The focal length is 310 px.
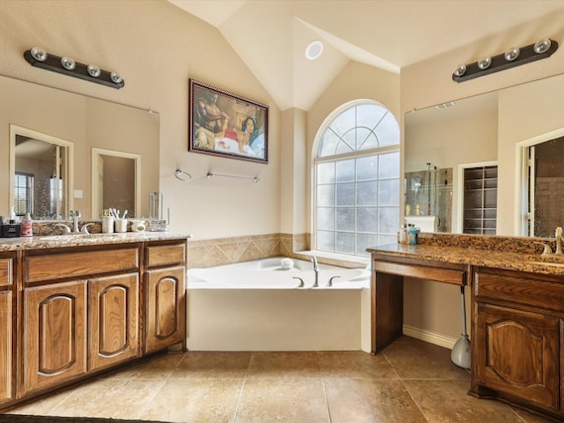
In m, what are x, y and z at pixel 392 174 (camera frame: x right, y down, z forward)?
(1.13, -0.38, 3.13)

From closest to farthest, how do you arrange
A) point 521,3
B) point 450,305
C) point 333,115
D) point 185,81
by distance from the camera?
point 521,3, point 450,305, point 185,81, point 333,115

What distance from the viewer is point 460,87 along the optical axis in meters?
2.30

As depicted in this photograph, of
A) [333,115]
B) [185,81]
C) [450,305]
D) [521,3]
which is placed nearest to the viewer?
[521,3]

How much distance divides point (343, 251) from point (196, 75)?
2.43 m

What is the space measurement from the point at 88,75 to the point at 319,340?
2.69 meters

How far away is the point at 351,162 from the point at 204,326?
2282 mm

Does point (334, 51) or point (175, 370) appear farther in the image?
point (334, 51)

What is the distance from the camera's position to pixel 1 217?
6.56ft

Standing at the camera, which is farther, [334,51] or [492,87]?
[334,51]

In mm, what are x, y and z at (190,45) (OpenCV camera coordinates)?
(-874, -1602, 2989)

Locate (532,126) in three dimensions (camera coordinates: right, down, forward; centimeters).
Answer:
(166, -56, 199)

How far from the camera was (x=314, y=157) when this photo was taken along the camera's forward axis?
3793mm

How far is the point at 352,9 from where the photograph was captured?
240cm

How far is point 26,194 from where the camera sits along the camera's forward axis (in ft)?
7.12

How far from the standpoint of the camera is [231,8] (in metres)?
2.94

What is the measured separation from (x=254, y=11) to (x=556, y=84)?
2.46 metres

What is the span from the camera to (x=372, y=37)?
2.53 meters

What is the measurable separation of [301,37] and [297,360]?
9.43ft

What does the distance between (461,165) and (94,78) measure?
2885 mm

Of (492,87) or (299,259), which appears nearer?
(492,87)

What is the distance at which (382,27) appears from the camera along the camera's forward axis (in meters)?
2.41

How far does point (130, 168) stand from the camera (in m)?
2.64
